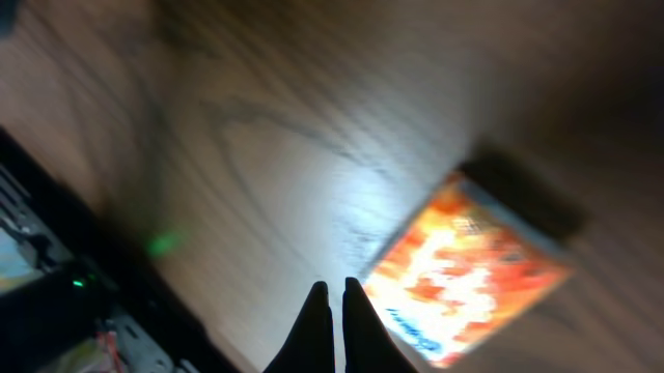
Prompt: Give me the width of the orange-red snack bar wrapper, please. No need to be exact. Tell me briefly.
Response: Somewhere near 73 mm.

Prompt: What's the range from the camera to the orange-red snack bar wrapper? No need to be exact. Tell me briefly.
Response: The depth is 133 mm.

